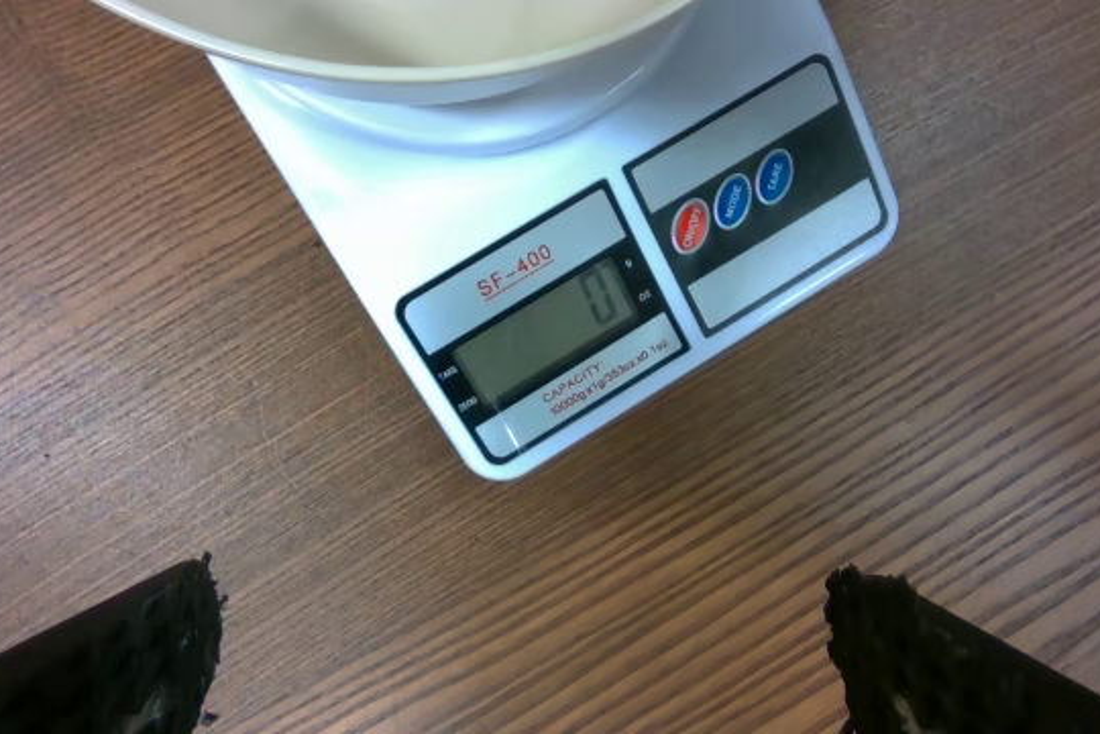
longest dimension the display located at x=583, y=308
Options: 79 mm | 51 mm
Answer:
51 mm
